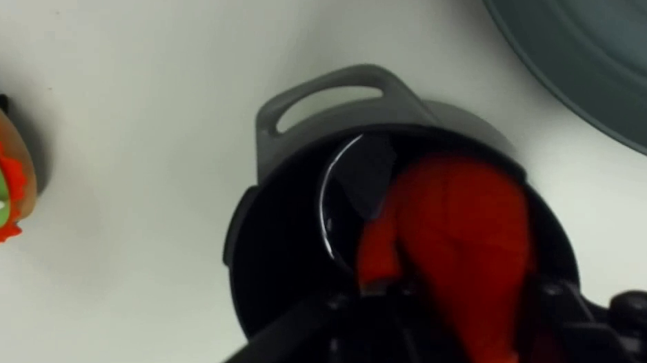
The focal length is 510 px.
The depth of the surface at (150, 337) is 29.7 centimeters.
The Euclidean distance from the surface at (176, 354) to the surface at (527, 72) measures 24.1 centimeters.
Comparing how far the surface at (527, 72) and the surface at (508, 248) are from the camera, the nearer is the surface at (508, 248).
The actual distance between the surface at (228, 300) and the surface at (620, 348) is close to 21.5 centimeters.
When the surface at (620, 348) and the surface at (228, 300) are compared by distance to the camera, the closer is the surface at (620, 348).
